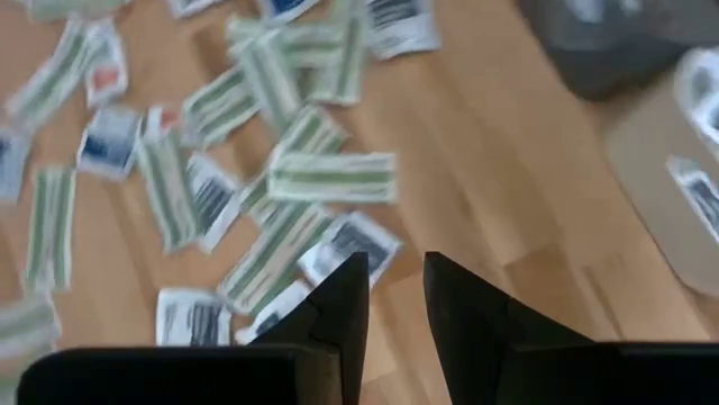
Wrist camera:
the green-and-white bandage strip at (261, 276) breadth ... 33 mm
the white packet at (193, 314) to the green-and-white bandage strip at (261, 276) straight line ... 53 mm
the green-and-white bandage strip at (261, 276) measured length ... 88 mm
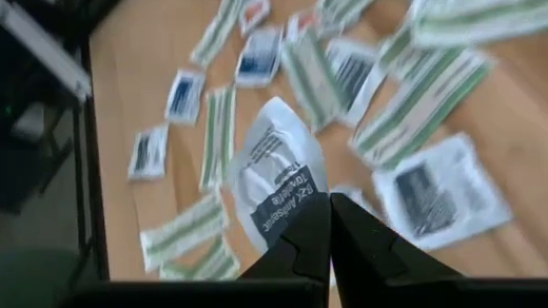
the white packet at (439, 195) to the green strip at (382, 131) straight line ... 51 mm
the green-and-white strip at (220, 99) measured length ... 86 mm
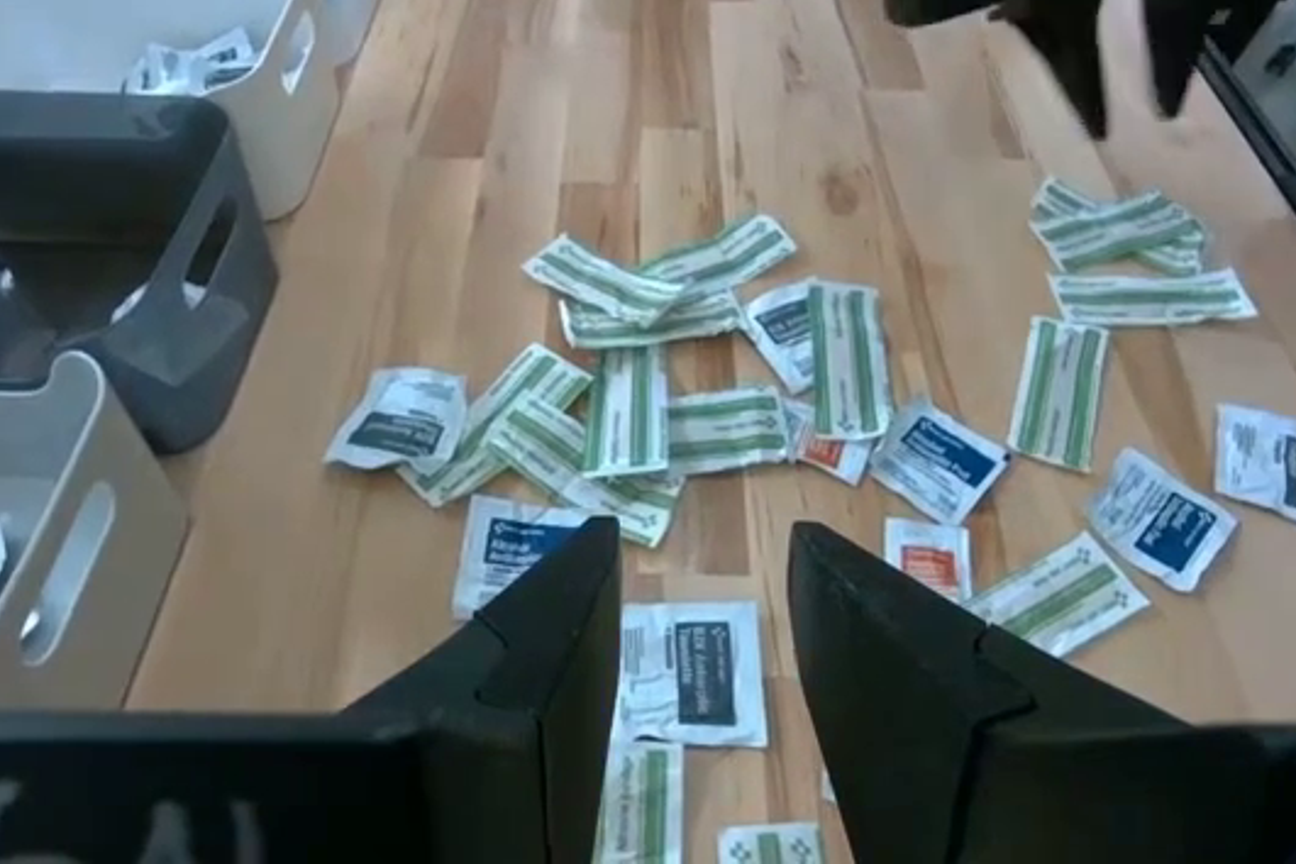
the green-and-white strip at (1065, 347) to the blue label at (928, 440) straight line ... 93 mm
